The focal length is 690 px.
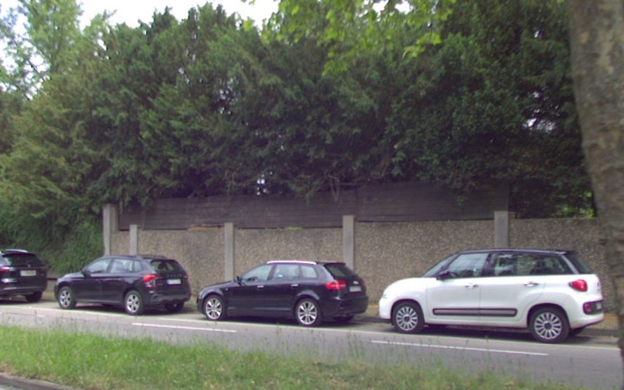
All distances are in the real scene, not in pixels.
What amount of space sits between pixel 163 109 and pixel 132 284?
19.8ft

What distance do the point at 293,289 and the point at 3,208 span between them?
1501 cm

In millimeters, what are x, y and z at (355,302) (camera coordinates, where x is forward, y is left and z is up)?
(14822, -913, -2239)

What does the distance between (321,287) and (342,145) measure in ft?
16.2

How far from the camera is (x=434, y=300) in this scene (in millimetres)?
13261

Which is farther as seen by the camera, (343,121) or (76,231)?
(76,231)

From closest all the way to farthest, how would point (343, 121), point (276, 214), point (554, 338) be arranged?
1. point (554, 338)
2. point (343, 121)
3. point (276, 214)

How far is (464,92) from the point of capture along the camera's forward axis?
53.4 feet

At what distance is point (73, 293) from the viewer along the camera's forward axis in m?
18.9

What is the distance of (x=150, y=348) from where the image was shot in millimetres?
8781

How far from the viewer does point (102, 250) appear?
76.1 ft

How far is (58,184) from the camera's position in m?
23.4

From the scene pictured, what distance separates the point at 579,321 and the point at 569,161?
485 cm

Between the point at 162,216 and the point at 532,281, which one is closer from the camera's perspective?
the point at 532,281

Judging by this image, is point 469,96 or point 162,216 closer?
point 469,96

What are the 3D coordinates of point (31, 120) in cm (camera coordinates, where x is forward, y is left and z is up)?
(2312, 952, 244)

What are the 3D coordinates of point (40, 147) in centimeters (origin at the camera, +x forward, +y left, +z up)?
(2285, 913, 156)

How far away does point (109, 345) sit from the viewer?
894 cm

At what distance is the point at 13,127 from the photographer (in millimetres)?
26897

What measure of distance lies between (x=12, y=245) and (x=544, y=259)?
64.4 ft

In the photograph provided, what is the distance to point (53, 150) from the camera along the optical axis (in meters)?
22.9

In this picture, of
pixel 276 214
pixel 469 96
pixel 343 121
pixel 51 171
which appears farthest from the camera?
pixel 51 171

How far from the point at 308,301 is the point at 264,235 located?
5353 mm
